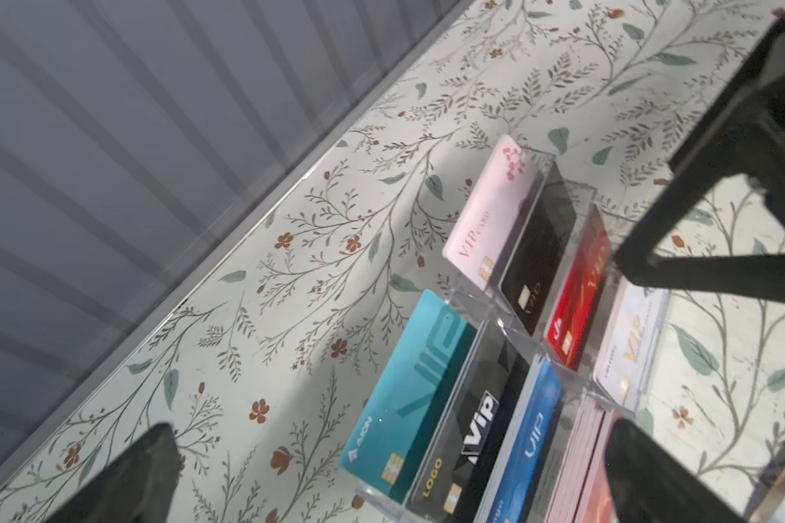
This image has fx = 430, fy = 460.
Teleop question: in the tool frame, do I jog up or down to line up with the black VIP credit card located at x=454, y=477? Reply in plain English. In gripper coordinates, pointing straight at the black VIP credit card located at x=454, y=477 requires the gripper to move down.
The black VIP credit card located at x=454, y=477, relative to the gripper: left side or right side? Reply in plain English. Relative to my fingers, the black VIP credit card located at x=454, y=477 is on my right.
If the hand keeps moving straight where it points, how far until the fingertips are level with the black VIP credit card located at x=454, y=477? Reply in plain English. Counting only the direction the gripper points, the black VIP credit card located at x=454, y=477 is ahead of the jaw tips by 0.066 meters.
